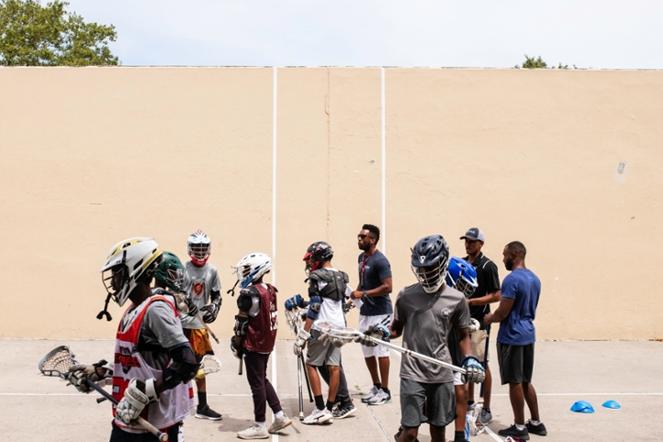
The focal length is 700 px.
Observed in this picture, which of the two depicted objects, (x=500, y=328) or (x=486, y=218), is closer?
(x=500, y=328)

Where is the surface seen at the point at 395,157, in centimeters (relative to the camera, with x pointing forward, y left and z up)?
(1353, -123, 122)

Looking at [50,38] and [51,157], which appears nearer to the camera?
[51,157]

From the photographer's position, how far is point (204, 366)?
7.62 metres

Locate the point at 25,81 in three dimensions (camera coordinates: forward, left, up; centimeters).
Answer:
(1333, 583, 266)

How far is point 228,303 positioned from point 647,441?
806 centimetres

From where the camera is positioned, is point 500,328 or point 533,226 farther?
point 533,226

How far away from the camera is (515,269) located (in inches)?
282

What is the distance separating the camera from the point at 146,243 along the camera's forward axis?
4.06 m

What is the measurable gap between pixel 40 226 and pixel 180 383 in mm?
10390

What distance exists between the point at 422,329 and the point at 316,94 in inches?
347

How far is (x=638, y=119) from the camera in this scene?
13.8 m

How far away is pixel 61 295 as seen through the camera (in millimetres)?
13201

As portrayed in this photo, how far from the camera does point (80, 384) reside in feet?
13.6

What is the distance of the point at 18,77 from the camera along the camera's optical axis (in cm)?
1332

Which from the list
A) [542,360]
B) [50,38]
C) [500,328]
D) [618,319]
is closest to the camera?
[500,328]

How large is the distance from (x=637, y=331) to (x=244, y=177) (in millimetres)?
8146

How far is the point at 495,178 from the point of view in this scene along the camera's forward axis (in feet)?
44.6

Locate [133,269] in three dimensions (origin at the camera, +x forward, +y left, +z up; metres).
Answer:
(3.98, 1.13, -0.28)

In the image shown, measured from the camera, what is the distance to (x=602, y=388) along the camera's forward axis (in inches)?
378

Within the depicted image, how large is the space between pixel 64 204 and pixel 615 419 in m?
10.1

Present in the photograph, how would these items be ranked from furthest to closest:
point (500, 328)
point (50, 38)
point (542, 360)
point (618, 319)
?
point (50, 38) → point (618, 319) → point (542, 360) → point (500, 328)

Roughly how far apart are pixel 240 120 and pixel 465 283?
7.72 meters
